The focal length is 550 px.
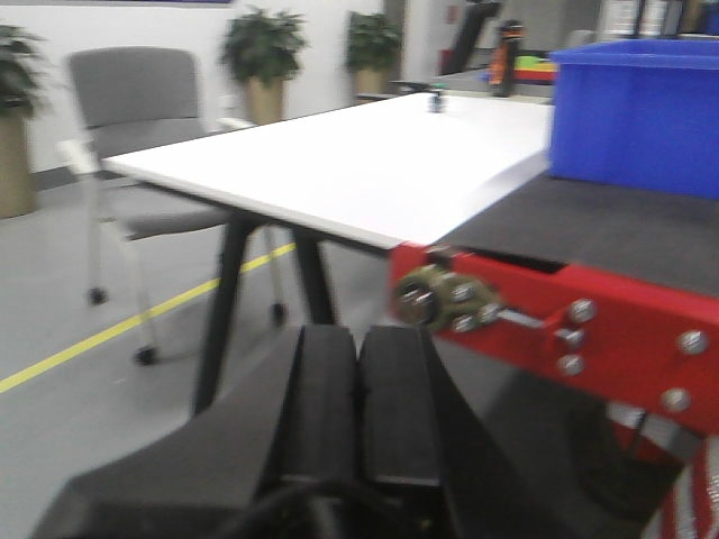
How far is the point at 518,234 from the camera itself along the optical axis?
2.101 feet

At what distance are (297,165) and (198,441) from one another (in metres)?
1.01

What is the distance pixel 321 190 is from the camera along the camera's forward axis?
925 mm

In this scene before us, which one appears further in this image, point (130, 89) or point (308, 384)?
point (130, 89)

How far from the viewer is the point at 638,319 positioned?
1.582ft

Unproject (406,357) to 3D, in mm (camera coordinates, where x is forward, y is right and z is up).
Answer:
(104, 11, -21)

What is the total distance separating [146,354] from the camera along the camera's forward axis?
64.97 inches

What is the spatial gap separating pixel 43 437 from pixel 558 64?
1.38m

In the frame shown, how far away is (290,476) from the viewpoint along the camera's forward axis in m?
0.07

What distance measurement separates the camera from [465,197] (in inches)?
32.54

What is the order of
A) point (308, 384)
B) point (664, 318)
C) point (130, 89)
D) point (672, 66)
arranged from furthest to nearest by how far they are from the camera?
point (130, 89)
point (672, 66)
point (664, 318)
point (308, 384)

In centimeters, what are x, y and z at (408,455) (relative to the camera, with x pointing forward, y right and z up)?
(7.8, 0.9, -2.9)

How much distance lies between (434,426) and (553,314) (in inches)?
18.62

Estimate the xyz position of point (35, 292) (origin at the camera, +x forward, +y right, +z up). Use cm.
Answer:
(224.1, -124.1, -19.1)

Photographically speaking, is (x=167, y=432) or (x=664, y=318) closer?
(x=664, y=318)

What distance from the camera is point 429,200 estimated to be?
83.5 cm

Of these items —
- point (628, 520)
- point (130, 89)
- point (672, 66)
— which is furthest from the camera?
point (130, 89)

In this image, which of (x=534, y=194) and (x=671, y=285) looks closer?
(x=671, y=285)

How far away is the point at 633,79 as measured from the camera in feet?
2.35

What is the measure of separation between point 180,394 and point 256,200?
0.78 meters

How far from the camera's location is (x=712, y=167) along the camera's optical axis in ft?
2.29

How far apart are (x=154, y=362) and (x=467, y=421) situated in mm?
1672

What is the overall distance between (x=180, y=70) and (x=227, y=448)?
2437 mm
